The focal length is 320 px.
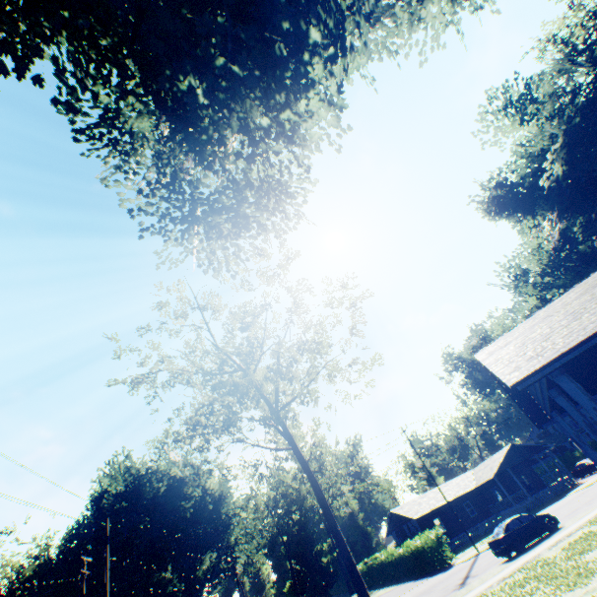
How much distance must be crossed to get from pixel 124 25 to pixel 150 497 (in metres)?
59.3

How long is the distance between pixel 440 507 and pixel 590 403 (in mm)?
46317

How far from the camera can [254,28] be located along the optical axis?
423 inches

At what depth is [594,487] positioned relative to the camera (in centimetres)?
2958

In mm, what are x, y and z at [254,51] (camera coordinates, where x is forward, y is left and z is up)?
(11223, 1564, 8672)

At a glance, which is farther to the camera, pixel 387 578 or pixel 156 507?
pixel 156 507

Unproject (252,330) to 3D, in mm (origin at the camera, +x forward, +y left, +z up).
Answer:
(18597, 2745, -1913)

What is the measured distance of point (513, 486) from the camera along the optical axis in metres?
43.6

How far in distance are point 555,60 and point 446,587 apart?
34246mm

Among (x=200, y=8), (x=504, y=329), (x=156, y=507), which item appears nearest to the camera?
(x=200, y=8)

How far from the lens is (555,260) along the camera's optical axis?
1877cm

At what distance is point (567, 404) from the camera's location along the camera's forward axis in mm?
6868

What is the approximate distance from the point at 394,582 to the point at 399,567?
1898 millimetres

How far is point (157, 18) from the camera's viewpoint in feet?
34.5

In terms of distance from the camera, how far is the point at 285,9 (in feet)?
34.1

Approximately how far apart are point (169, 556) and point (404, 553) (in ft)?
127

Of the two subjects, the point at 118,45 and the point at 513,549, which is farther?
the point at 513,549

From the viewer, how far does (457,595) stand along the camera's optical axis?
56.8 ft

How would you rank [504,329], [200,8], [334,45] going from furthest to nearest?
[504,329] > [200,8] > [334,45]

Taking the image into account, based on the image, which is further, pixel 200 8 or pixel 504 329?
pixel 504 329

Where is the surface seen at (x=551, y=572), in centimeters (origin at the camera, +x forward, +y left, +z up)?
(1344, -1080, -1177)

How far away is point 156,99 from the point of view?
568 inches

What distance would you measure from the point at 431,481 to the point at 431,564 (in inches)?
1845
